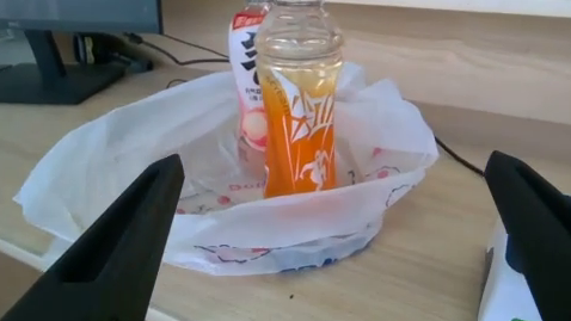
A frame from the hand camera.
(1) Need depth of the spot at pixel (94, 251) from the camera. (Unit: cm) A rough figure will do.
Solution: 8 cm
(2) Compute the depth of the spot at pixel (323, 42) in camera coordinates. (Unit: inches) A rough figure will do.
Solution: 11 in
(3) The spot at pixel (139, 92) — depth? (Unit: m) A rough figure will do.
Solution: 0.73 m
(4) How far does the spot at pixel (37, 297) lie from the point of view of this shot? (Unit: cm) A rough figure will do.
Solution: 7 cm
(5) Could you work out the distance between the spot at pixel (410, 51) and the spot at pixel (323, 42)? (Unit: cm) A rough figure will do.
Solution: 39 cm
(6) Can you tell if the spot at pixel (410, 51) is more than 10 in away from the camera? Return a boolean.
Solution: true
